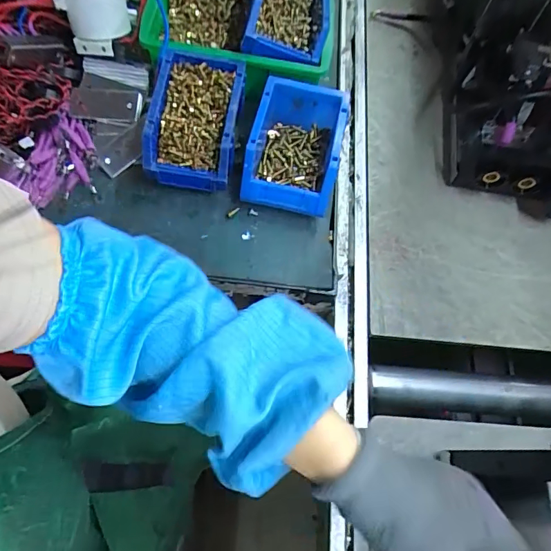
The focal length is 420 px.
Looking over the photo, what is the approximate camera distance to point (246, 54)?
545 mm

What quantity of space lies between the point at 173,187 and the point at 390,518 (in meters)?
0.43

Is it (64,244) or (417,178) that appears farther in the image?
(417,178)

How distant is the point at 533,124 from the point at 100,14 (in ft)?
1.95

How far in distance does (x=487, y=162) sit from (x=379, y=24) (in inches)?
14.81

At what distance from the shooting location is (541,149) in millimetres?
519

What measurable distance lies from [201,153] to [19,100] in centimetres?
21.8

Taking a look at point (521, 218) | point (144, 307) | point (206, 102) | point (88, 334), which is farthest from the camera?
point (521, 218)

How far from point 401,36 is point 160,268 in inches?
26.47

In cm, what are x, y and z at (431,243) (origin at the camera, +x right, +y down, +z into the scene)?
(20.6, -4.2, 55.9)

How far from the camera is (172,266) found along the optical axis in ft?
0.93

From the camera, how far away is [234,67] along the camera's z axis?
1.787 feet

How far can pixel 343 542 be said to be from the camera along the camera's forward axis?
42.4 centimetres

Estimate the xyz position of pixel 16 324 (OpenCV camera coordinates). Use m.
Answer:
(-0.131, 0.025, 0.213)

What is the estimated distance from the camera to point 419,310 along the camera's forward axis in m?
0.52

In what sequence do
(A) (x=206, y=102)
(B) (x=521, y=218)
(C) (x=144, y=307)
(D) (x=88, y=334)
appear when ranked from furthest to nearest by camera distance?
(B) (x=521, y=218)
(A) (x=206, y=102)
(C) (x=144, y=307)
(D) (x=88, y=334)

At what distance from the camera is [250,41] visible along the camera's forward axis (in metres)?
0.54

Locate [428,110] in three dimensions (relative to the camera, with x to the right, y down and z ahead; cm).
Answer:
(24.6, -26.4, 67.8)

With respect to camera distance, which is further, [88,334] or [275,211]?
[275,211]

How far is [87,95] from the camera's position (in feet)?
1.81

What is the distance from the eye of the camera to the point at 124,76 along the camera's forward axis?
0.57m

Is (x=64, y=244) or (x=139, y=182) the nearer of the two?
(x=64, y=244)

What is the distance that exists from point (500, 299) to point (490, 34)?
38.7 cm
